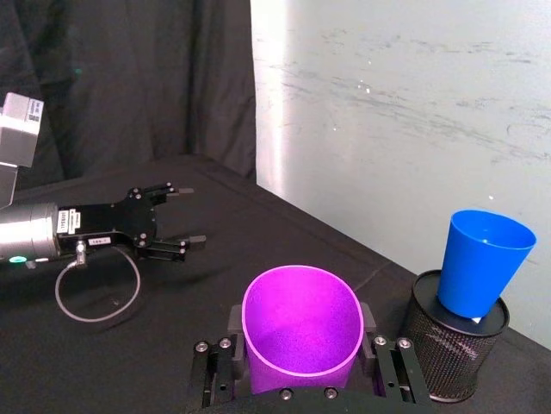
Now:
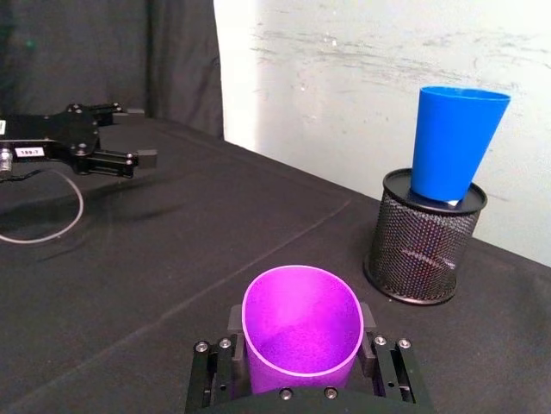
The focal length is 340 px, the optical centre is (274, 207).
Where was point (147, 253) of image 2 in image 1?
[193, 325]
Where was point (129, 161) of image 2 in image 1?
[182, 250]
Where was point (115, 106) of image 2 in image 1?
[168, 186]
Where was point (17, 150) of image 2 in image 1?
[89, 240]
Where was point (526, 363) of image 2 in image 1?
out of view
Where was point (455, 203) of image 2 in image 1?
[477, 320]
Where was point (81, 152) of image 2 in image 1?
[142, 243]
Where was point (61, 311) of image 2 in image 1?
[123, 388]
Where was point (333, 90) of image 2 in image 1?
[365, 134]
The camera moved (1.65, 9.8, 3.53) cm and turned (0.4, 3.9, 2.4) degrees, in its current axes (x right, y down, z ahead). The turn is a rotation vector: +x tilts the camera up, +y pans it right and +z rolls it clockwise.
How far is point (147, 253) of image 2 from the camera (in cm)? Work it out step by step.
Match in image 1: (193, 325)
Lens distortion: small
Corrected for the turn = (193, 325) rotated by (-0.4, -3.9, -2.4) degrees = (173, 334)
Disparity in y = 334 - 253 = 81 px
Pixels from centre = 334 - 207 = 127 px
Depth = (focal length · move down - pixels from centre · move ahead) / disparity = (340 · 9.8 - 127 · 3.53) / 81 = (3332 - 448.31) / 81 = 2883.69 / 81 = 35.6 cm
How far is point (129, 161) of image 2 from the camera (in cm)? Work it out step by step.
Match in image 1: (182, 250)
Lens distortion: small
Corrected for the turn = (182, 250) rotated by (-0.4, -3.9, -2.4) degrees = (159, 258)
Disparity in y = 258 - 161 = 97 px
Pixels from centre = 258 - 207 = 51 px
Depth = (focal length · move down - pixels from centre · move ahead) / disparity = (340 · 9.8 - 51 · 3.53) / 97 = (3332 - 180.03) / 97 = 3151.97 / 97 = 32.5 cm
